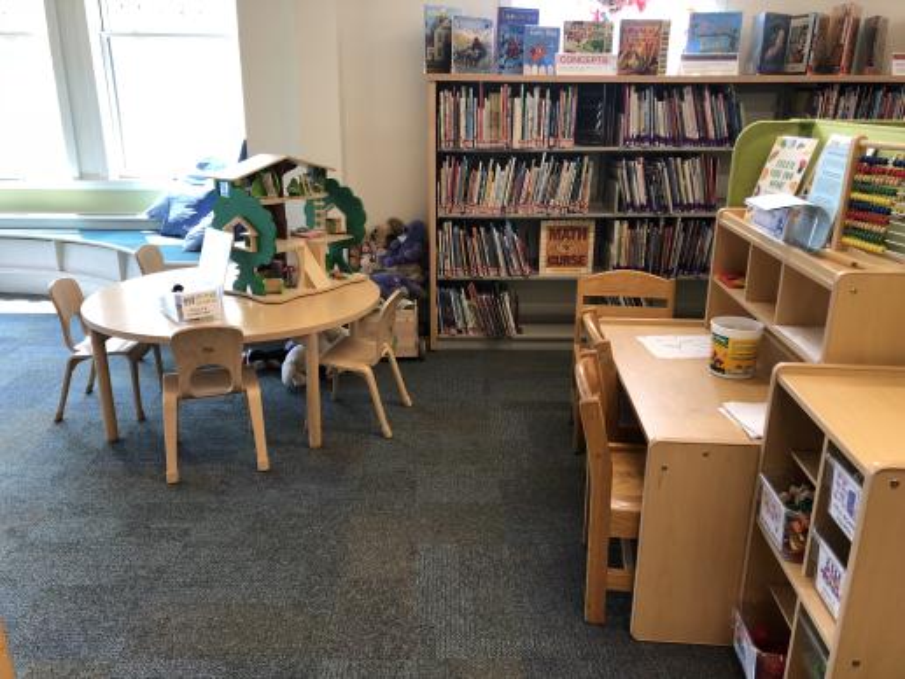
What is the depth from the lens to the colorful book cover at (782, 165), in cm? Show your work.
Edges: (753, 194), (818, 139)
Actual size across the view ≈ 24.9 cm
Size in pixels = √((818 − 753)² + (194 − 139)²) = 85 px
Focal length ≈ 740 px
Depth = focal length × actual size / size in pixels = 740 × 24.9 / 85 = 216.8 cm
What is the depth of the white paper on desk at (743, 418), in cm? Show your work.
Edges: (719, 409), (766, 409)
Actual size across the view ≈ 12.5 cm
Size in pixels = 766 − 719 = 47 px
Depth = focal length × actual size / size in pixels = 740 × 12.5 / 47 = 196.8 cm
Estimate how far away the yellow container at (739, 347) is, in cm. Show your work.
Edges: (736, 316), (736, 378)
Actual size across the view ≈ 18.6 cm
Size in pixels = 378 − 316 = 62 px
Depth = focal length × actual size / size in pixels = 740 × 18.6 / 62 = 222.0 cm
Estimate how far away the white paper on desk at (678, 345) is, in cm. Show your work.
Edges: (637, 340), (710, 340)
Actual size across the view ≈ 24.9 cm
Size in pixels = 710 − 637 = 73 px
Depth = focal length × actual size / size in pixels = 740 × 24.9 / 73 = 252.4 cm
